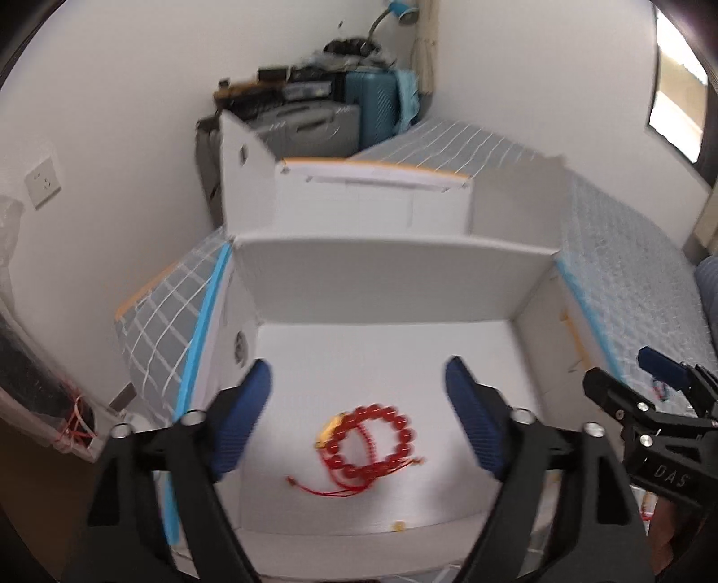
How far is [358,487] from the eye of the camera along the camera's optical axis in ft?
0.638

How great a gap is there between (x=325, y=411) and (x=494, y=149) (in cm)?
104.2

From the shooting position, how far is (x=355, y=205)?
0.430m

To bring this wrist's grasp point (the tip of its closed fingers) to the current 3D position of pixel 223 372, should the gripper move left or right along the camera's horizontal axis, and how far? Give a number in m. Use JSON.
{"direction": "left", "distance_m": 0.099}

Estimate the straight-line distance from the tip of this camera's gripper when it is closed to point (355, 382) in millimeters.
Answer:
143

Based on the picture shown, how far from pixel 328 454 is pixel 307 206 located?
0.354 meters

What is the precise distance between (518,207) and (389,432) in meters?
0.324

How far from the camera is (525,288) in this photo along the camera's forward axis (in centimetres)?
28.1

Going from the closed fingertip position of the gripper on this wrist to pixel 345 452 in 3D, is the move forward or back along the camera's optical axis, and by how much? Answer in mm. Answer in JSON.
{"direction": "forward", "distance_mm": 85}

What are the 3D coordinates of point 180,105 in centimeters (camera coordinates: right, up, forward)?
(-45.7, 49.1, 47.4)

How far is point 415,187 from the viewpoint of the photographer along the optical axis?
1.422 feet

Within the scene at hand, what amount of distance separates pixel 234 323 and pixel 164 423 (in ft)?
0.581

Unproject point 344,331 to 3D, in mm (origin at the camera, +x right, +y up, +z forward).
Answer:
(-14, -40, 303)

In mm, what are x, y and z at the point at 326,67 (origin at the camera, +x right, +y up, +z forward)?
(-95, 703, 632)

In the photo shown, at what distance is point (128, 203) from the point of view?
50.0 cm

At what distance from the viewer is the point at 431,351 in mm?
294

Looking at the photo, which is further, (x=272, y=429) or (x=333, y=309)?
(x=333, y=309)

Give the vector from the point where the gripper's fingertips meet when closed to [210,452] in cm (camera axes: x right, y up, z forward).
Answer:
(-4.1, -1.0, -7.1)

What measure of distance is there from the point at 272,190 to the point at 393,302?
25.5 centimetres

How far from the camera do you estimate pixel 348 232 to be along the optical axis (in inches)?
8.79

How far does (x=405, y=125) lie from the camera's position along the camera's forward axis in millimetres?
889

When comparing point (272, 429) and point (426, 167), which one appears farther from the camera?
point (426, 167)

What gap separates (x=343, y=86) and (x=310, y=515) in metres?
1.009

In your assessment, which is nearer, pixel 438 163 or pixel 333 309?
pixel 333 309

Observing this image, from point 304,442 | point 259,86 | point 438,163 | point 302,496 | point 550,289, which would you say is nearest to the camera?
point 302,496

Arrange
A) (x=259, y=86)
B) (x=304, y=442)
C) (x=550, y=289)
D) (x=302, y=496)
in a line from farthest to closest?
(x=259, y=86), (x=550, y=289), (x=304, y=442), (x=302, y=496)

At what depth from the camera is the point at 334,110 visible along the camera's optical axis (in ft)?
2.129
